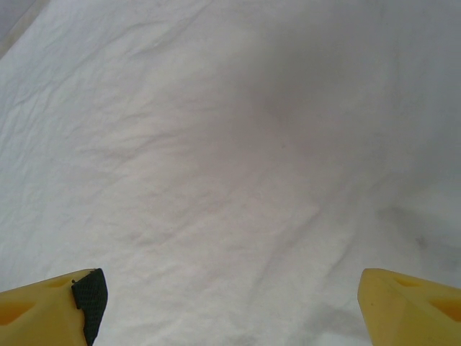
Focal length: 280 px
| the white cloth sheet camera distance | 21 cm |
